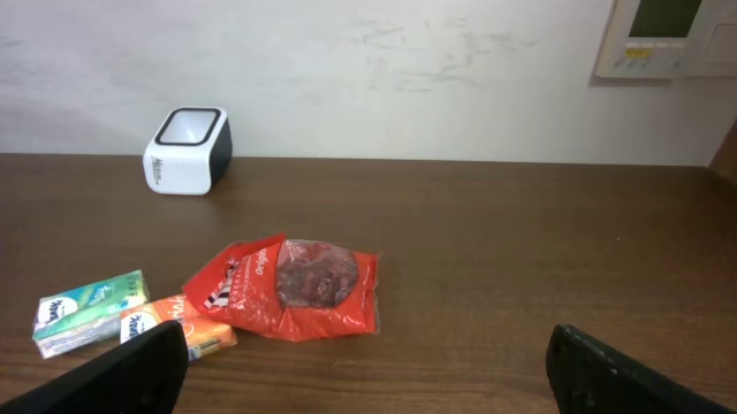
The red bag at column 285, row 288 is approximately 84mm in width.
In the real world, the longest dimension of the red bag at column 285, row 288 is about 143mm.
